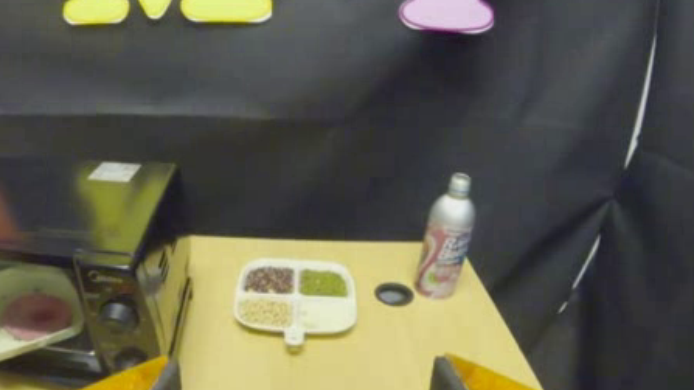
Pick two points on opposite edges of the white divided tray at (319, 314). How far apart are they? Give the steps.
Real size ≈ 15.7 cm
Edge pixels: (235, 302), (354, 302)
Apparent size = 354 - 235 = 119 px
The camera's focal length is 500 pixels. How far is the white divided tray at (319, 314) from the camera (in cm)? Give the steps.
Depth = focal length * real size / apparent size = 500 * 15.7 / 119 = 66.0 cm
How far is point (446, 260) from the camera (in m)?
0.640
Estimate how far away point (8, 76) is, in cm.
69.1
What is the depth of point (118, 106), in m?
0.751
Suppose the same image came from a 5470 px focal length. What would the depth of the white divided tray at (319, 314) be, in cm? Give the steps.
Depth = focal length * real size / apparent size = 5470 * 15.7 / 119 = 721.7 cm
